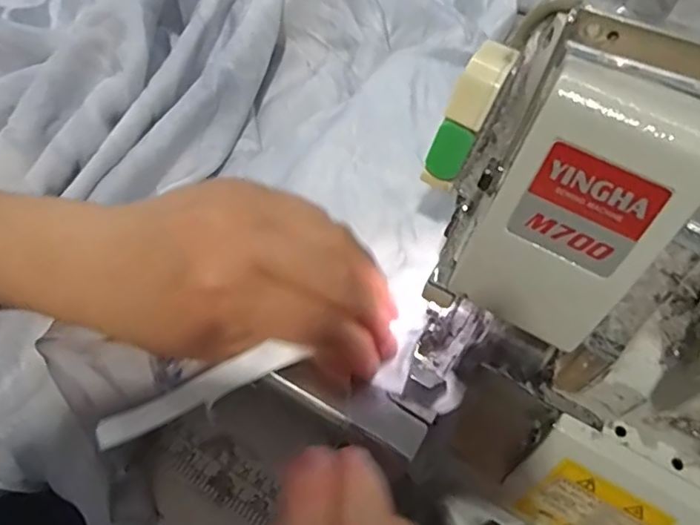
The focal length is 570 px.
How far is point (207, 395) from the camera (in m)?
0.223
